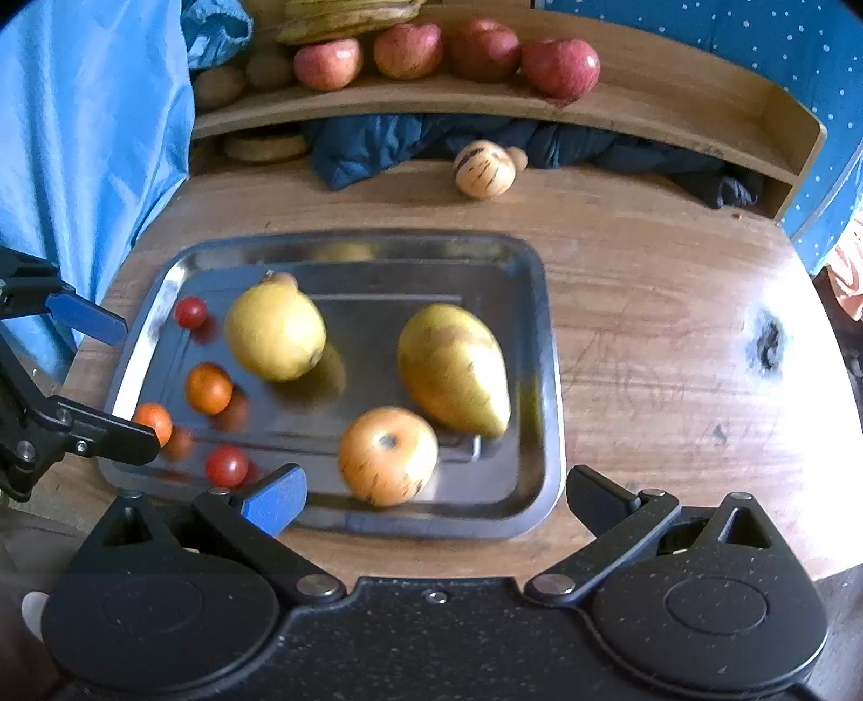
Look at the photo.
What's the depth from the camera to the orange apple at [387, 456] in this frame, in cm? roughly 17.9 cm
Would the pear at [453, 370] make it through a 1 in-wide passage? no
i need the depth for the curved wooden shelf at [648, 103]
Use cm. roughly 29.0 cm
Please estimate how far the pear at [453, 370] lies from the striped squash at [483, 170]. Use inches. roughly 7.0 in
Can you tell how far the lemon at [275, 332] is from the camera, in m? roughly 0.205 m
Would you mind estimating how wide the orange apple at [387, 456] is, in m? roughly 0.046 m
